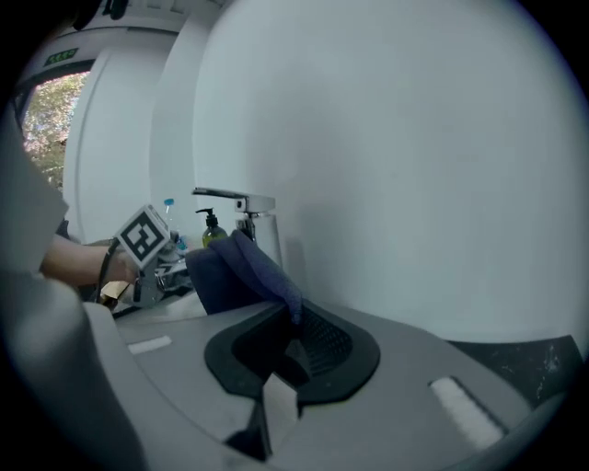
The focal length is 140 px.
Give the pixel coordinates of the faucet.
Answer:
(235, 201)

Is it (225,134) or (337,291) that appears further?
(225,134)

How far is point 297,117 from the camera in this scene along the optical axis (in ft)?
0.583

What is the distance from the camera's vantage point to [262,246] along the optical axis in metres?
0.171

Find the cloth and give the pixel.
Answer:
(244, 267)

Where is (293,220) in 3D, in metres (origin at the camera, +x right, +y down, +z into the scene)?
(-0.006, -0.016, 0.224)

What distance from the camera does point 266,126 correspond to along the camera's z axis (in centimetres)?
22.0

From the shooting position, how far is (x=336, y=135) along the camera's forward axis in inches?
5.96

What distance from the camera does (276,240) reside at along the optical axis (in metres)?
0.189

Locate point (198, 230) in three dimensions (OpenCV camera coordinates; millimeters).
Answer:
(-450, 2, 555)

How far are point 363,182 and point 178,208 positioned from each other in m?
0.675

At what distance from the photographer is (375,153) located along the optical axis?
12.9 centimetres

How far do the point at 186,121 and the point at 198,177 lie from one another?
12.11 inches

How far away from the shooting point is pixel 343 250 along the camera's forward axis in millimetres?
181

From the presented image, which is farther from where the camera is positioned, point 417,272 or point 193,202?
point 193,202

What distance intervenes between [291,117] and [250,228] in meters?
0.185

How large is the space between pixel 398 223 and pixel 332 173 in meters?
0.099

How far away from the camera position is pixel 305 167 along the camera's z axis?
0.190m

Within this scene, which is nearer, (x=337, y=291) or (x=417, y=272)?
(x=417, y=272)
